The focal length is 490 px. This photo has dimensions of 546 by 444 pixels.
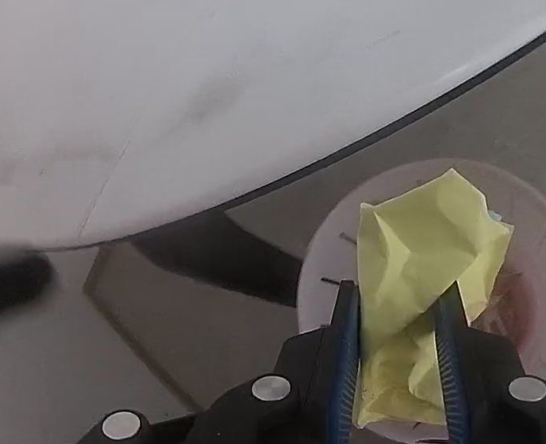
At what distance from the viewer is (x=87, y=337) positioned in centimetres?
118.5

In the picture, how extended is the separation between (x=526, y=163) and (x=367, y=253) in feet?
2.914

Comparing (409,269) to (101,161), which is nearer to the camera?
(409,269)

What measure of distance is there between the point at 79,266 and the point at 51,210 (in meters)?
1.132

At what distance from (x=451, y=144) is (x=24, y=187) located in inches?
32.90

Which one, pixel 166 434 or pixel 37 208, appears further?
pixel 37 208

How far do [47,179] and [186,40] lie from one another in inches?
5.53

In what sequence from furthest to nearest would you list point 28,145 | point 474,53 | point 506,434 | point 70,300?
point 70,300
point 28,145
point 474,53
point 506,434

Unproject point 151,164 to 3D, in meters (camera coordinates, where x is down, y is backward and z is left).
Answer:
(-0.030, -0.269, 0.069)

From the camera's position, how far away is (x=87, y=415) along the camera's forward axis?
936 millimetres

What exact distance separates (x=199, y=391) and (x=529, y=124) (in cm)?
95.9

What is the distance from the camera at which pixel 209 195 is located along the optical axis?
0.800 ft

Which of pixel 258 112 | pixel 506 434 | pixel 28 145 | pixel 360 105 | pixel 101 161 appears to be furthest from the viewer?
pixel 28 145

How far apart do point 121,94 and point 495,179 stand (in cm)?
31.8

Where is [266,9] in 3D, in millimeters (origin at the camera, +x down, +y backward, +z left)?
(-117, -256, 8)

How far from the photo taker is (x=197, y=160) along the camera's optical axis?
252 mm

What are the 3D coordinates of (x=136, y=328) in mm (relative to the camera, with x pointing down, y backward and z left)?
(285, -1270, 378)

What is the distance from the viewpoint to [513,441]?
0.216 feet

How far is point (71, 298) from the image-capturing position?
4.259 ft

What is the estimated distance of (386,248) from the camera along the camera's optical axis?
11.2cm

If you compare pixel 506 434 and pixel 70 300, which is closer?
pixel 506 434

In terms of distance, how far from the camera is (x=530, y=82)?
0.885 metres

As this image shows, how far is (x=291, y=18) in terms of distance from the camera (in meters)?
0.245
